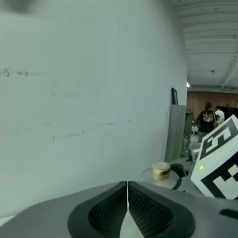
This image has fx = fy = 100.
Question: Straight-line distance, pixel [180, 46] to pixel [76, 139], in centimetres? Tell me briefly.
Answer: Taking depth into account, pixel [180, 46] and pixel [76, 139] are 161.9 centimetres apart.

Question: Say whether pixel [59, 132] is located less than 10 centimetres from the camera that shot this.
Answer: No

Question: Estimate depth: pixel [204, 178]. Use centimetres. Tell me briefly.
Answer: In this image, the depth of pixel [204, 178] is roughly 6.7 centimetres.

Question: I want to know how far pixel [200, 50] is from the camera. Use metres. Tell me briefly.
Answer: Pixel [200, 50] is at a depth of 1.873 metres.

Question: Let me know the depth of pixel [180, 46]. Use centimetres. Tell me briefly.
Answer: Relative to the camera, pixel [180, 46] sits at a depth of 111.1 centimetres.

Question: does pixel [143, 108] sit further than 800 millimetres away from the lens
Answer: No

